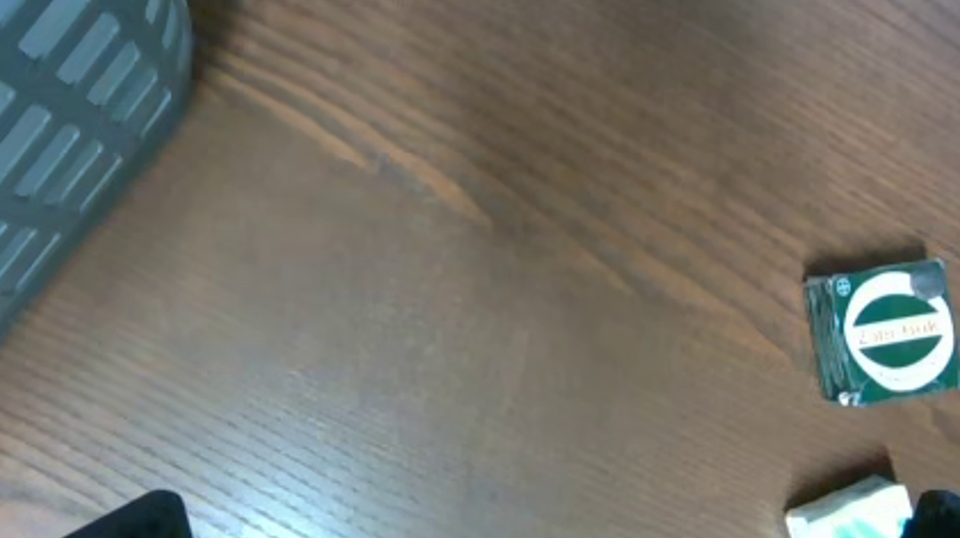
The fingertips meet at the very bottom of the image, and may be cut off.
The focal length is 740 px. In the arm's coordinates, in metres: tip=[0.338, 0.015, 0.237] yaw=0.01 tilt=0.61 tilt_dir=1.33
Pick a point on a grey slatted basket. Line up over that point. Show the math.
Grey slatted basket: pixel (1, 19)
Where the gripper would land: (442, 419)
Offset right in the picture ≈ -0.115 m
Offset up in the picture ≈ 0.102 m
Picture right, in the arm's axes = (cos(yaw), sin(yaw)) = (cos(0.01), sin(0.01)) = (1.000, 0.010)
Picture up, in the arm's axes = (-sin(yaw), cos(yaw)) = (-0.010, 1.000)
Move = offset right * picture right + offset up * picture up = -0.115 * (1.000, 0.010) + 0.102 * (-0.010, 1.000) = (-0.116, 0.101) m
Goal = tip + move = (0.338, 0.015) + (-0.116, 0.101) = (0.222, 0.116) m
Length of the move = sqrt((-0.116)^2 + 0.101^2) = 0.154 m
Lined up to begin with (within 0.02 m)? 0.154 >= 0.02, so no
